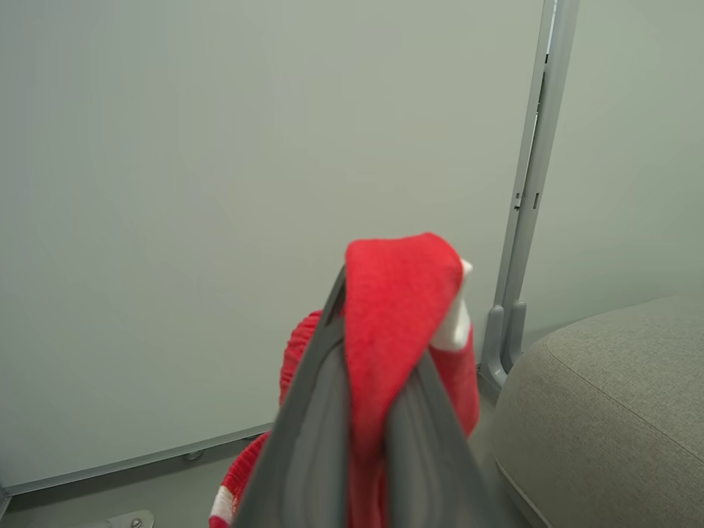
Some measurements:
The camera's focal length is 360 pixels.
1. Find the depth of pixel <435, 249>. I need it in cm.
8.6
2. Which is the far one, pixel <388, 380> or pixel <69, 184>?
pixel <69, 184>
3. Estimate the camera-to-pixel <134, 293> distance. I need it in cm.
52.0
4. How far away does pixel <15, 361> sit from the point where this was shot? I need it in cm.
49.0
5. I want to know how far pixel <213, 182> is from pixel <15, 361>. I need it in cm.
37.1
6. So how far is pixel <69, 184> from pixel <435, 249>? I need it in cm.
52.2
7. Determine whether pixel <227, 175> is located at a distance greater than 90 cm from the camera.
no
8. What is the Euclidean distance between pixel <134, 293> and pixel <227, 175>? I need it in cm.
21.8
